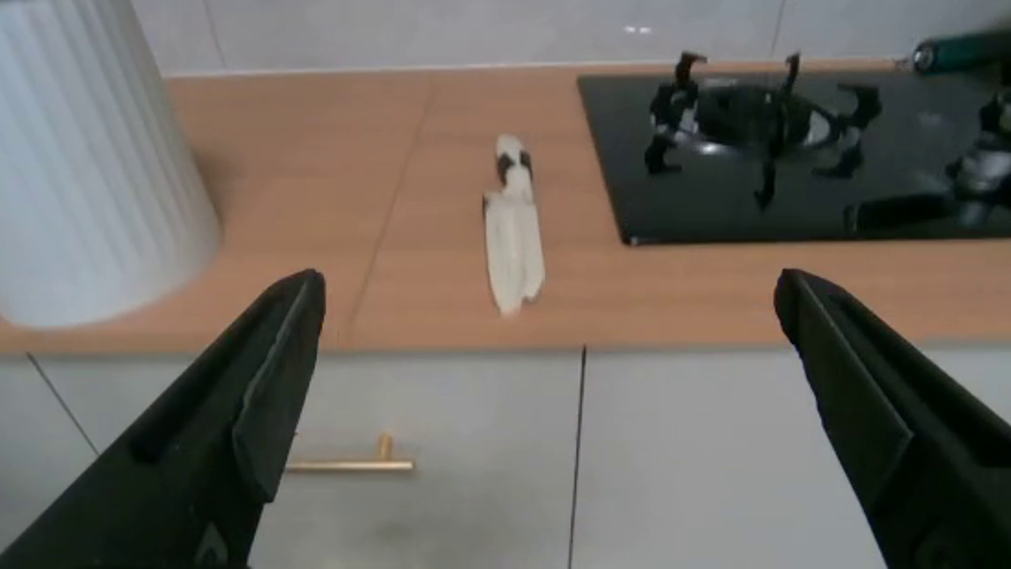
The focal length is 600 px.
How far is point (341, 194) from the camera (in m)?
0.534
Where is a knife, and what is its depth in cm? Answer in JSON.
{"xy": [512, 242], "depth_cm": 44.3}
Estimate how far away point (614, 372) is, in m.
0.436
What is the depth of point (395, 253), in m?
0.457
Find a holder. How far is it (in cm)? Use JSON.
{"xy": [58, 144], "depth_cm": 34.4}
